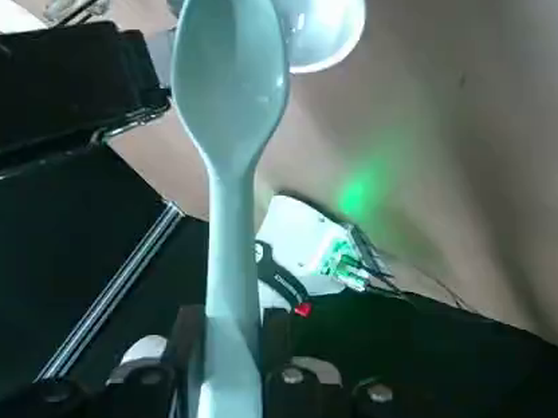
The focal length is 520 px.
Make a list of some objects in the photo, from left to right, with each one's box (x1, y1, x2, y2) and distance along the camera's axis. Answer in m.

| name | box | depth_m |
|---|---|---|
| metal rod | [36, 202, 184, 380] | 1.311 |
| white electronic device | [256, 194, 381, 315] | 0.794 |

